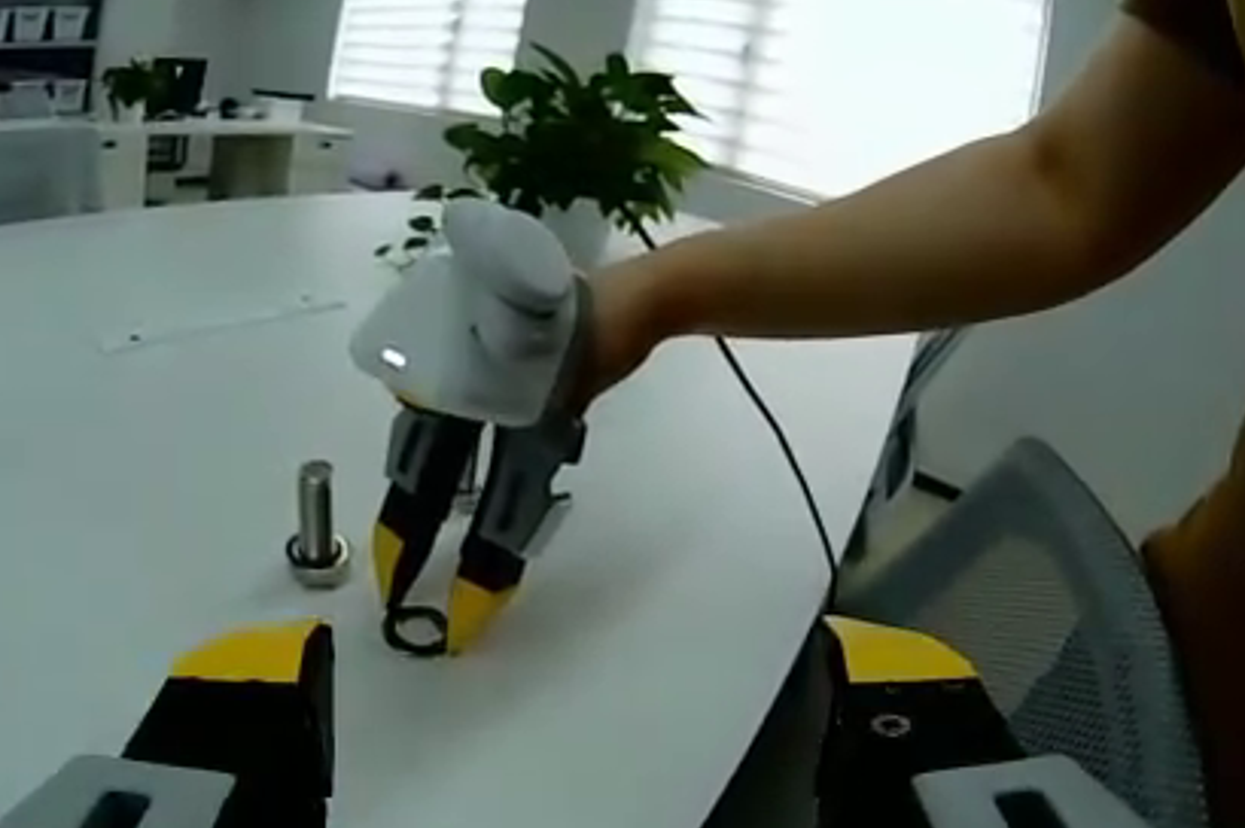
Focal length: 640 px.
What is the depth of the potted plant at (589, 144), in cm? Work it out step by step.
Real span ~ 38.2 cm
Edges: (494, 68), (673, 211)
Apparent span = sqrt((673 - 494)**2 + (211 - 68)**2) = 229 px
Distance from the camera = focal length * real span / apparent span = 640 * 38.2 / 229 = 106.8 cm
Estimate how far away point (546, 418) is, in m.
0.257
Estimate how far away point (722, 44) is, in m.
2.414
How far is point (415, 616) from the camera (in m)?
0.310
